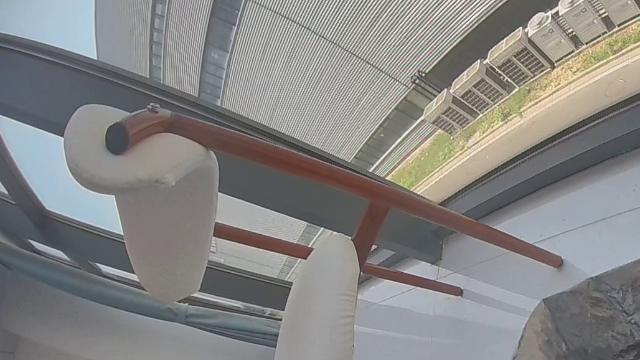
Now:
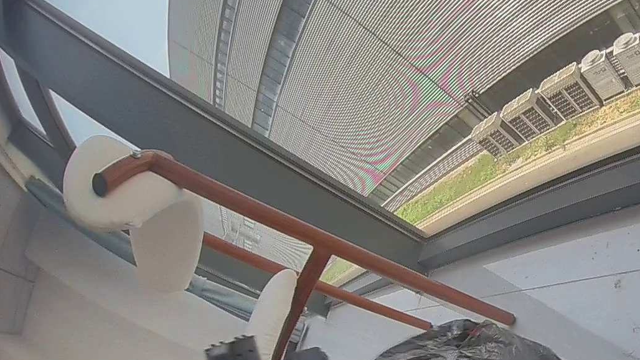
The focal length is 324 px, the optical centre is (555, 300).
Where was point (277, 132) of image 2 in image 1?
[268, 112]
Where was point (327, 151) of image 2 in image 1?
[327, 124]
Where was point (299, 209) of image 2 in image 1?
[302, 192]
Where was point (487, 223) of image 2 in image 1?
[509, 176]
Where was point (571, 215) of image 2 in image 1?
[602, 154]
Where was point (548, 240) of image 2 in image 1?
[579, 182]
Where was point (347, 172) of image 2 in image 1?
[350, 145]
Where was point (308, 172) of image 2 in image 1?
[305, 151]
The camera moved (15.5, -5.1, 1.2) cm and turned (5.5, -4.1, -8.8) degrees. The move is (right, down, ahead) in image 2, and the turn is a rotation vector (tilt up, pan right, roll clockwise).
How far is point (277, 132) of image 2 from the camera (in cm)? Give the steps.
Same point in image 1: (268, 112)
Lens distortion: too large to triangulate
Depth: about 62.5 cm
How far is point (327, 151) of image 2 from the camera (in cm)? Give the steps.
Same point in image 1: (327, 124)
Lens distortion: too large to triangulate
Depth: about 69.0 cm
